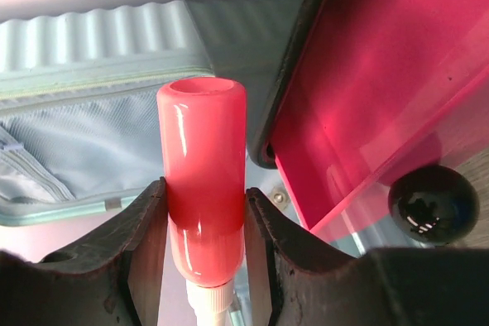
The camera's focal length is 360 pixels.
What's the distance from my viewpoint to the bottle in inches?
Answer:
4.5 inches.
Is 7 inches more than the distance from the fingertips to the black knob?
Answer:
Yes.
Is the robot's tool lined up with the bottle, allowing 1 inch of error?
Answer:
No.
